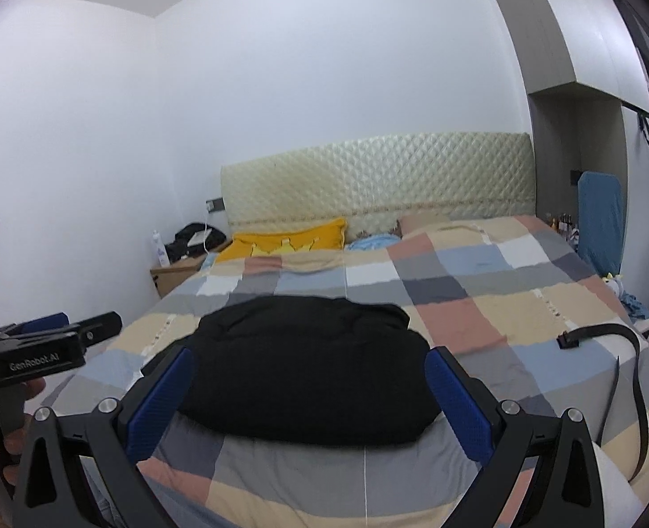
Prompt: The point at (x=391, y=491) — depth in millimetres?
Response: Seen from the camera, the point at (x=391, y=491) lies at a depth of 283 mm.

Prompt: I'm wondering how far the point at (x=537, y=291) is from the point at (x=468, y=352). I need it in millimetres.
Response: From the point at (x=468, y=352) to the point at (x=537, y=291) it is 396 mm.

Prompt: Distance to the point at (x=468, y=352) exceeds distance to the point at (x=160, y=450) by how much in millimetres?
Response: Seen from the camera, the point at (x=468, y=352) lies further off than the point at (x=160, y=450) by about 170 mm.

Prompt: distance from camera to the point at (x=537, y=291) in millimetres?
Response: The image puts the point at (x=537, y=291) at a depth of 668 mm.

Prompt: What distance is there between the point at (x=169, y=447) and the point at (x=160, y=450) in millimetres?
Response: The point at (x=160, y=450) lies at a distance from the point at (x=169, y=447) of about 22 mm.

